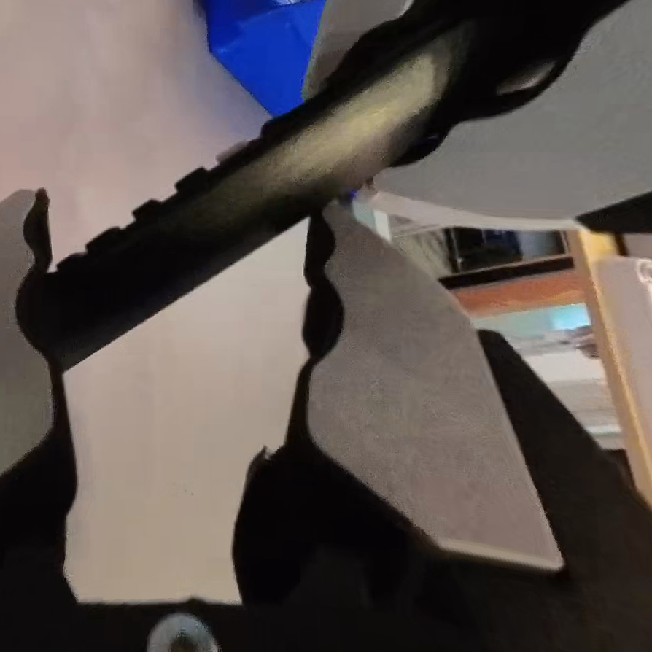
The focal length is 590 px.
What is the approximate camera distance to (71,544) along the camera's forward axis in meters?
0.168

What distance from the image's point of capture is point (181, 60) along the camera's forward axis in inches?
11.02

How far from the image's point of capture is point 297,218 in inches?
4.43

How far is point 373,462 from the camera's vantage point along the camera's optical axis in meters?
0.076

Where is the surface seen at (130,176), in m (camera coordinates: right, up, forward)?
(-0.080, 0.061, 0.222)

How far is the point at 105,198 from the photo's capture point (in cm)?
20.4

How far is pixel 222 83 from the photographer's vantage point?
32.3cm

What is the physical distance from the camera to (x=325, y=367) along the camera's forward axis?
0.286 ft

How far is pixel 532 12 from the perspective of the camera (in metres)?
0.109

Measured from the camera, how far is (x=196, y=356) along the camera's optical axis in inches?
9.85
